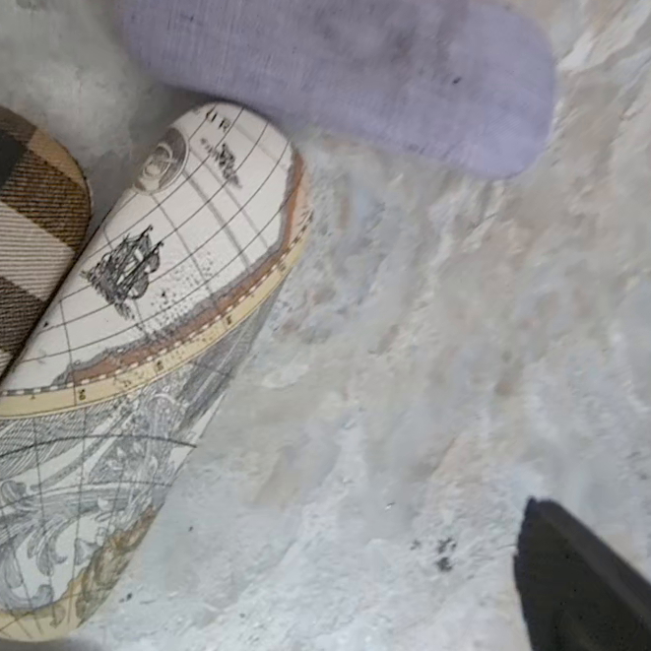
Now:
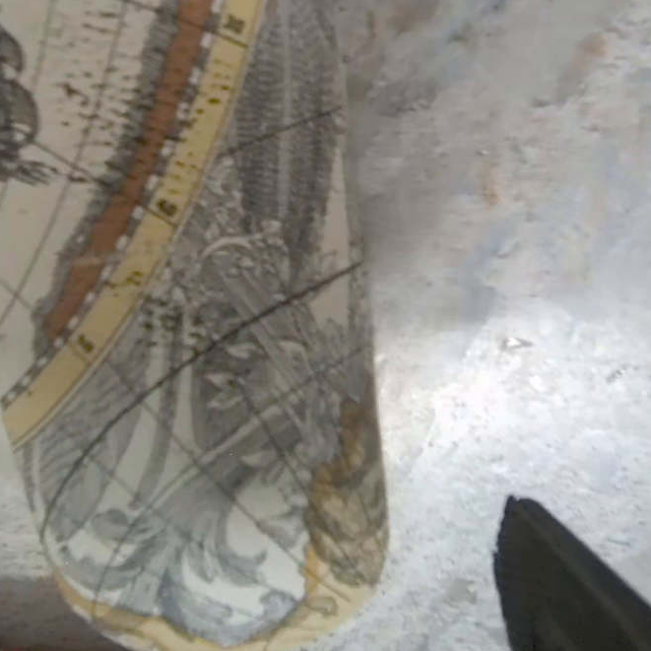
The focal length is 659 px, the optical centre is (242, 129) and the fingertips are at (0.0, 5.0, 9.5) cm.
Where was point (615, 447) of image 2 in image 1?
[386, 551]
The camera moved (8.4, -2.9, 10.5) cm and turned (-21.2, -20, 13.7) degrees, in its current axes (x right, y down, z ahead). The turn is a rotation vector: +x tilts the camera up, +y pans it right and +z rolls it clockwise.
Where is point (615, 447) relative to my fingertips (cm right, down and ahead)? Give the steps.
In image 1: (386, 551)
Lens distortion: small, but non-square pixels can throw off triangulation
Depth by eye ≈ 12.5 cm
Right of the camera ≈ 7.1 cm
Down from the camera ≈ 5.6 cm
From the fingertips = (right, down, depth) - fingertips = (7.1, 5.6, 12.5) - (0.0, 5.0, 9.5) = (7.1, 0.6, 3.0) cm
Between the fingers? no
